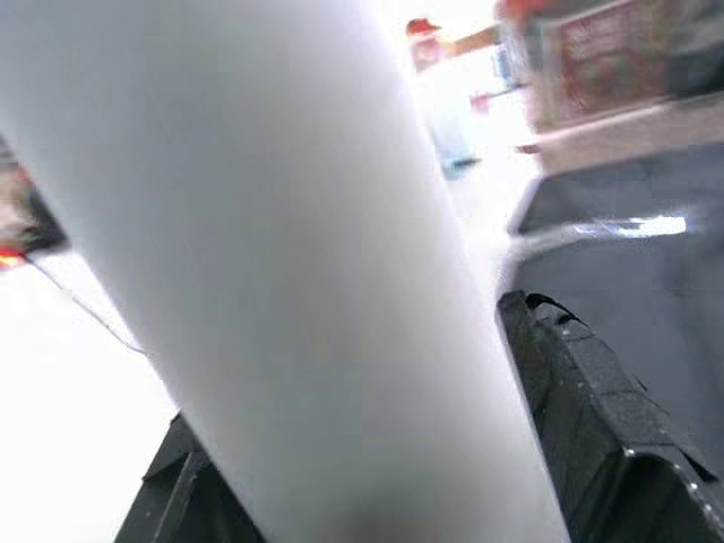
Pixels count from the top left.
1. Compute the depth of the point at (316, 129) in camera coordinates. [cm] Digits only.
5.2
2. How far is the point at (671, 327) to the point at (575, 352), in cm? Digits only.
30.4
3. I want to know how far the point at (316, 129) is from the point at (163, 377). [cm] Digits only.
3.8
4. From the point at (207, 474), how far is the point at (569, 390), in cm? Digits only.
5.2
